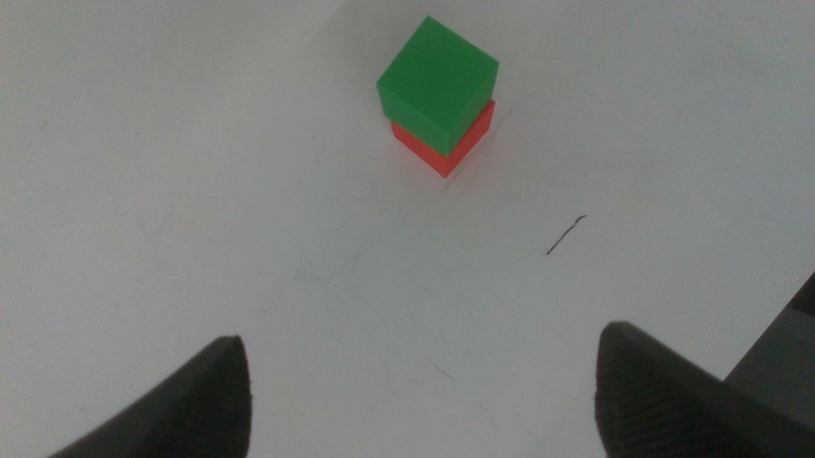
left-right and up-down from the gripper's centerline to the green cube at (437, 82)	1 centimeter right, then 3 centimeters up
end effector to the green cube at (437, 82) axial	22 centimeters
